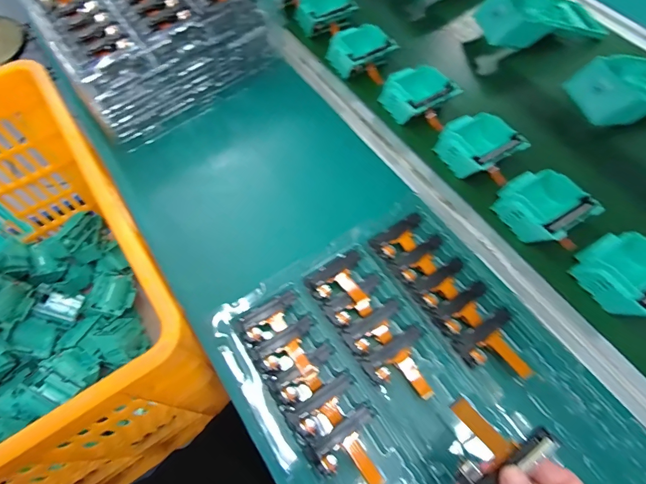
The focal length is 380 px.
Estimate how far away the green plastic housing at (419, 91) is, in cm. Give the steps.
Endpoints: (383, 107), (445, 75)
Physical size ≈ 9.4 cm
Size in the image = √((445 - 383)² + (107 - 75)²) = 70 px
Depth = focal length · physical size / size in the image = 380 · 9.4 / 70 = 51.0 cm
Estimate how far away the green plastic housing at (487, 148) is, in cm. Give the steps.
Endpoints: (441, 160), (507, 123)
Physical size ≈ 9.4 cm
Size in the image = √((507 - 441)² + (160 - 123)²) = 76 px
Depth = focal length · physical size / size in the image = 380 · 9.4 / 76 = 47.0 cm
